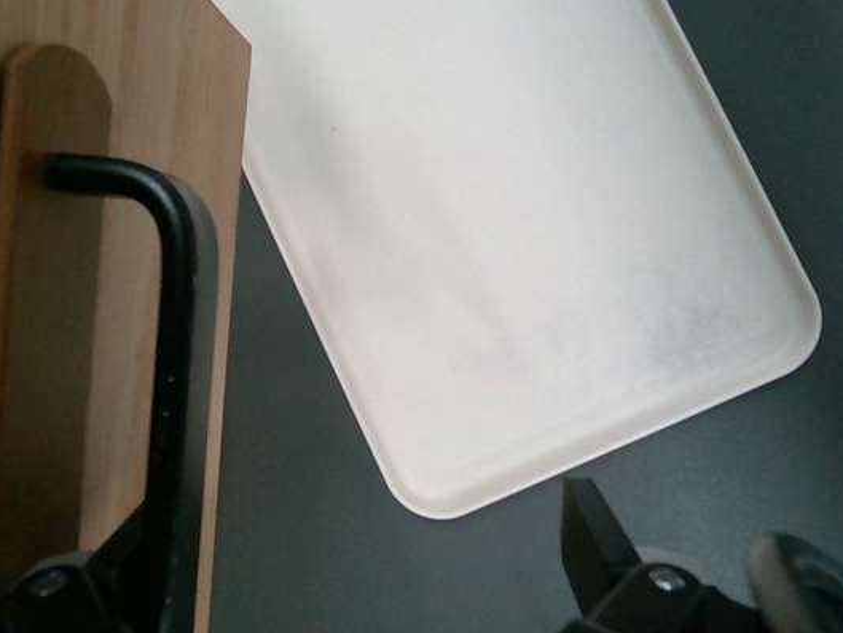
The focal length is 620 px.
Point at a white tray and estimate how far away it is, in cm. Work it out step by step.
Position in the image: (534, 244)
Edges: (284, 253), (696, 66)
Span in the image = √((696 - 284)² + (253 - 66)²) = 452 px
True span ≈ 26.8 cm
Depth = focal length · true span / span in the image = 620 · 26.8 / 452 = 36.8 cm
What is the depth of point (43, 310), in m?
0.13
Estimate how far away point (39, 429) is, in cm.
12.6
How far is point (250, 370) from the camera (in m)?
0.39
